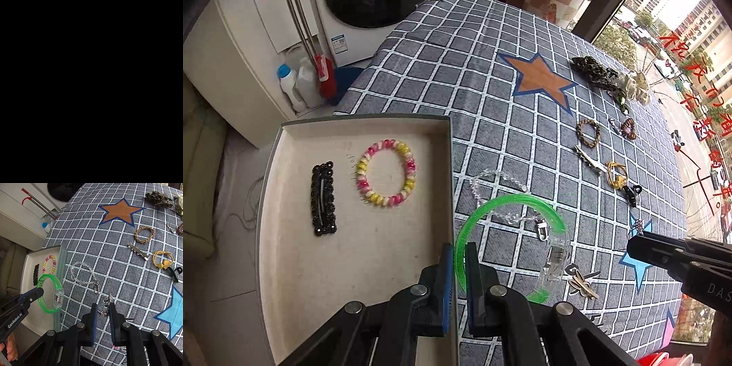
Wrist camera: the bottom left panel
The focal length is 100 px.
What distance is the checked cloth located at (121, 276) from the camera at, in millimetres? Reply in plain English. The camera sees the checked cloth located at (121, 276) at a depth of 226 millimetres.
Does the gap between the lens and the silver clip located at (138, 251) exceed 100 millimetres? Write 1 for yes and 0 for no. 1
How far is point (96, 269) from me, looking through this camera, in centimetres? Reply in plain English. From the lens, point (96, 269) is about 25 centimetres away.
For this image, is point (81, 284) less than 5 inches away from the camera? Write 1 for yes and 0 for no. 0
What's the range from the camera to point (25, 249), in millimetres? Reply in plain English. Relative to the camera, point (25, 249) sits at a depth of 1234 millimetres.
